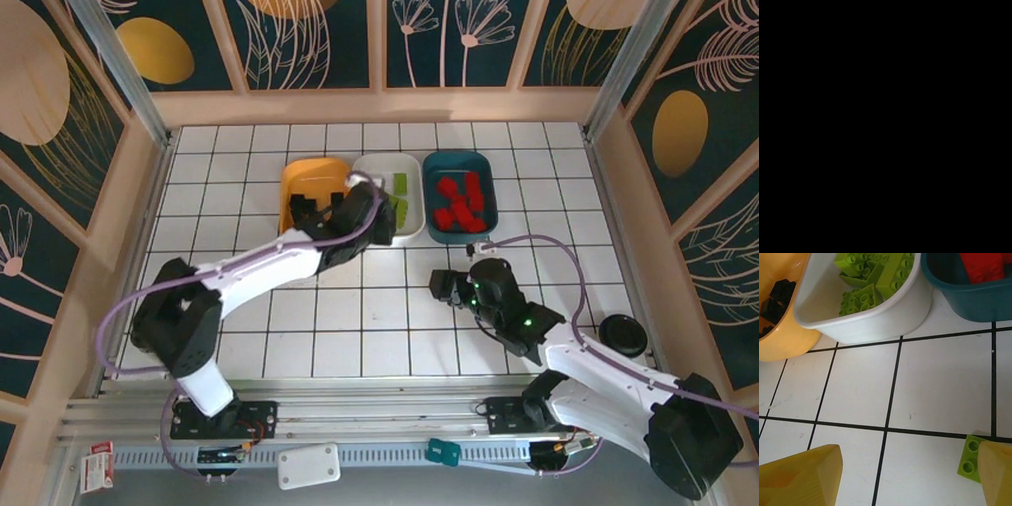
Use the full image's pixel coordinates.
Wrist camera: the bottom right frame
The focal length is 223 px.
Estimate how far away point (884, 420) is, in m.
0.225
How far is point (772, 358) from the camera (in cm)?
33.1
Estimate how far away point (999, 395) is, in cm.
18.5
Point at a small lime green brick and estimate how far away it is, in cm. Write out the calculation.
Pixel: (970, 458)
Opposite edges: (968, 478), (979, 437)
Size in pixels = sqrt((979 - 968)^2 + (478 - 437)^2) = 42 px
True size: about 3.1 cm
Distance = focal length * true size / size in pixels = 223 * 3.1 / 42 = 16.5 cm
